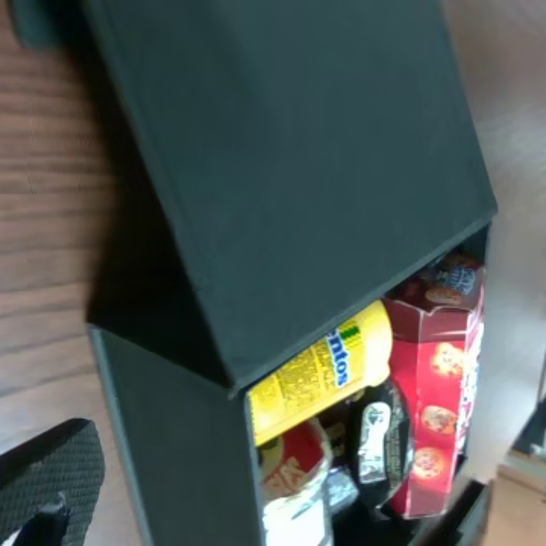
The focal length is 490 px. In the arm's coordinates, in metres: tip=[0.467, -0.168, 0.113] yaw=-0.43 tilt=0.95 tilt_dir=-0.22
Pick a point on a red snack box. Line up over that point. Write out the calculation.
Red snack box: pixel (434, 304)
Where the gripper would land: (21, 309)
Gap right in the image ≈ 0.150 m
Gap up in the image ≈ -0.023 m
Image right, in the arm's axes = (cos(yaw), sin(yaw)) = (cos(-0.43), sin(-0.43)) = (0.909, -0.417)
Image up, in the arm's axes = (-sin(yaw), cos(yaw)) = (0.417, 0.909)
Move = gap right * image right + gap up * image up = 0.150 * (0.909, -0.417) + (-0.023) * (0.417, 0.909) = (0.127, -0.083) m
New position = tip + move = (0.467, -0.168) + (0.127, -0.083) = (0.594, -0.251) m
Length of the move = sqrt(0.127^2 + (-0.083)^2) = 0.152 m
Lined up already (within 0.02 m)? 0.152 >= 0.02, so no
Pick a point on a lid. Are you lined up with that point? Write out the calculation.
Lid: pixel (296, 105)
Where the gripper would land: (21, 309)
Gap right in the image ≈ 0.072 m
Gap up in the image ≈ 0.066 m
Image right, in the arm's axes = (cos(yaw), sin(yaw)) = (cos(-0.43), sin(-0.43)) = (0.909, -0.417)
Image up, in the arm's axes = (-sin(yaw), cos(yaw)) = (0.417, 0.909)
Move = gap right * image right + gap up * image up = 0.072 * (0.909, -0.417) + 0.066 * (0.417, 0.909) = (0.093, 0.030) m
New position = tip + move = (0.467, -0.168) + (0.093, 0.030) = (0.560, -0.138) m
Length of the move = sqrt(0.093^2 + 0.030^2) = 0.098 m
Lined up (within 0.02 m)? 0.098 >= 0.02, so no
